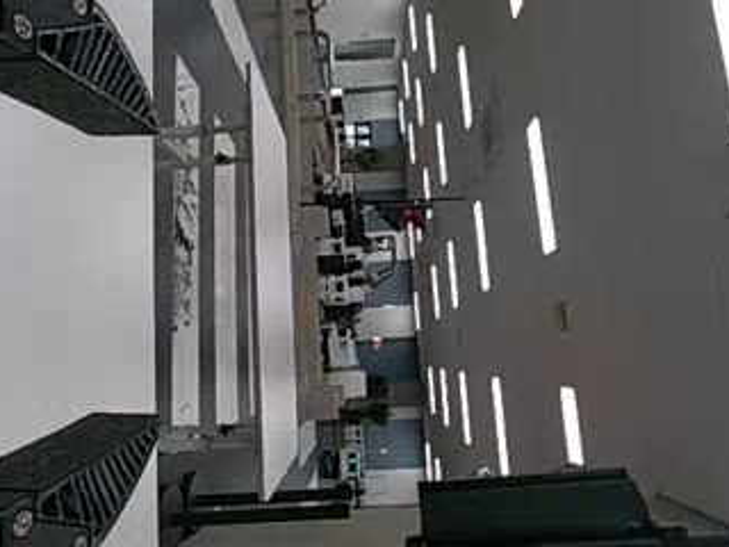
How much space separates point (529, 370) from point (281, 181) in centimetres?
433.9

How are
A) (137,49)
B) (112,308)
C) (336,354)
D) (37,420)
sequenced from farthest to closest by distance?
(336,354) > (137,49) > (112,308) > (37,420)

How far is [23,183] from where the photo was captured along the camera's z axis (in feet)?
1.308

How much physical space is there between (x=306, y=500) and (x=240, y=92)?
353.7cm

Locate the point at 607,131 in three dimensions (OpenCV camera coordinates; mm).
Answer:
(1632, -963, 3402)

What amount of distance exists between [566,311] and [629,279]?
3.587 ft

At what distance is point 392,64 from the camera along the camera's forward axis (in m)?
10.889

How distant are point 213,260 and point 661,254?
2.734 meters

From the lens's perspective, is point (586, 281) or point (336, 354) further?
point (336, 354)

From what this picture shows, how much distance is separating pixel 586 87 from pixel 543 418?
3090mm

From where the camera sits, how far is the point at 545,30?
435.5 centimetres

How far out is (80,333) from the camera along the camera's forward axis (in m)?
0.467

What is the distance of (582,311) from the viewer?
397.7cm

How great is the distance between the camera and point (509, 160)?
18.310ft

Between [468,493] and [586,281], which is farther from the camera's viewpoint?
[586,281]

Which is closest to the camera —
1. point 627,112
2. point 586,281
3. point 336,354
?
point 627,112

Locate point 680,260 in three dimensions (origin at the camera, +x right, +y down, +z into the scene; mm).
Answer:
(1681, -68, 2711)

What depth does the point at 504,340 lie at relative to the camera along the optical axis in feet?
20.377

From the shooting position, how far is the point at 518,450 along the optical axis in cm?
587.0

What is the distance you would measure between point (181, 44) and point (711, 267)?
3176mm

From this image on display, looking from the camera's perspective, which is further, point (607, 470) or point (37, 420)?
point (607, 470)

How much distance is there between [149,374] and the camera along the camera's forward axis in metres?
0.609

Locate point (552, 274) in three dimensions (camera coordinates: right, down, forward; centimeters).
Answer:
(169.1, 0.9, 455.3)
